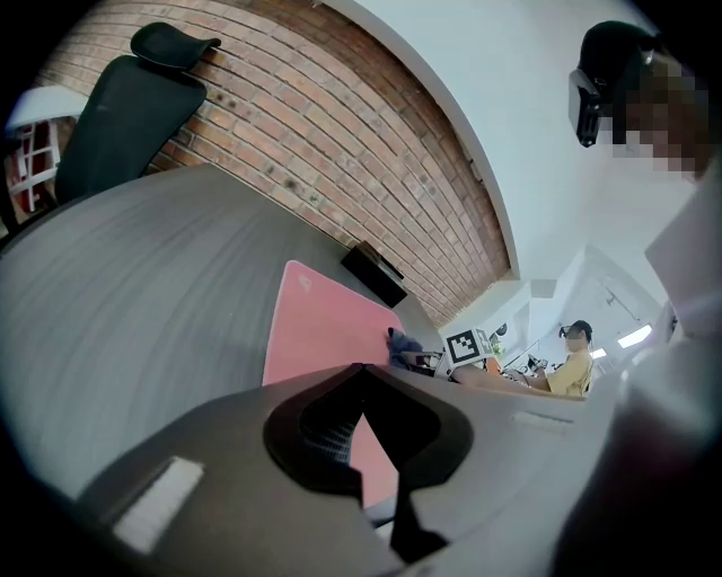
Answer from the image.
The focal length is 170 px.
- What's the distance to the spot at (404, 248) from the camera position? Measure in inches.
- 31.9 in
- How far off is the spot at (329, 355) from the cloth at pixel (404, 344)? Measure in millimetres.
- 211 mm
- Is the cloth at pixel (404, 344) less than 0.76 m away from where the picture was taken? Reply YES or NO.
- YES
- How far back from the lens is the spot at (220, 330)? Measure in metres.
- 0.167 m
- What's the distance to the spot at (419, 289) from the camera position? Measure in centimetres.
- 101.6 cm
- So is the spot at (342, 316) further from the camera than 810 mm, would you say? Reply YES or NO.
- NO
